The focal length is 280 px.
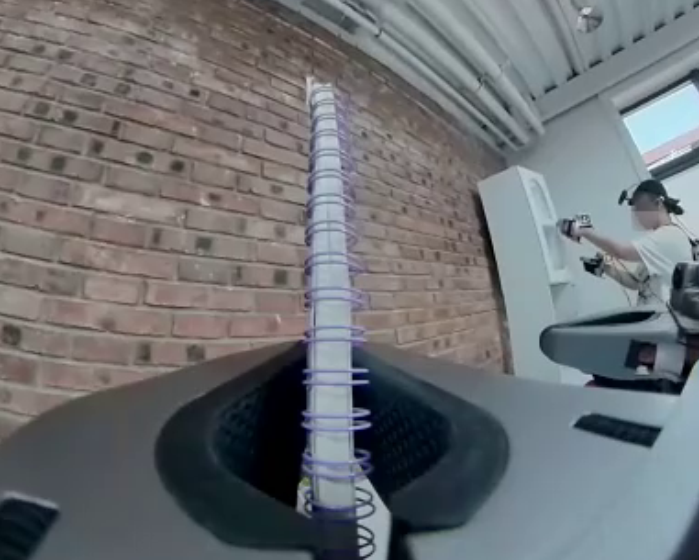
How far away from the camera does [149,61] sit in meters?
0.47

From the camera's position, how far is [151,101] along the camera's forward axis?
488mm

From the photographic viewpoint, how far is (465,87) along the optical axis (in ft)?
4.62

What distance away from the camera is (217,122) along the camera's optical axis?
606mm

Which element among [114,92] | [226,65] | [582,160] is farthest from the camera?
[582,160]

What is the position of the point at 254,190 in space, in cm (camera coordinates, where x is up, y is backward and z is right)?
(22.6, -66.4, -24.9)

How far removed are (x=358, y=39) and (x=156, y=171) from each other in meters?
1.32

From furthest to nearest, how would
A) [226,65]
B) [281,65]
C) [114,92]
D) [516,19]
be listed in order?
1. [516,19]
2. [281,65]
3. [226,65]
4. [114,92]

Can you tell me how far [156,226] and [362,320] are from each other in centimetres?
60.1

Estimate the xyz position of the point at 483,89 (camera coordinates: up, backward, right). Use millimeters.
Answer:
(1190, -1430, 911)

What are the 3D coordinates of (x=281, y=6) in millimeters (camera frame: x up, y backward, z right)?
(1167, -802, -291)

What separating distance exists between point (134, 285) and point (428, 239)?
1.03 m

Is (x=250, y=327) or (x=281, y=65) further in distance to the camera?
(x=281, y=65)

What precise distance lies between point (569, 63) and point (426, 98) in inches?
60.42

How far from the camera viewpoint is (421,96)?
56.64 inches

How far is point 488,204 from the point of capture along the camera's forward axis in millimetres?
1468

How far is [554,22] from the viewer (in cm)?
117.1

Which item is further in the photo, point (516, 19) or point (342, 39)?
point (516, 19)

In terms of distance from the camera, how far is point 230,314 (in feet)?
1.96

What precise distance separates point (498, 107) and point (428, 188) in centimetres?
108.4

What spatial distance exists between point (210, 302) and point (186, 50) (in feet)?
2.37

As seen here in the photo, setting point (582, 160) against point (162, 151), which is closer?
point (162, 151)

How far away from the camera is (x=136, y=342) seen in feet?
1.53
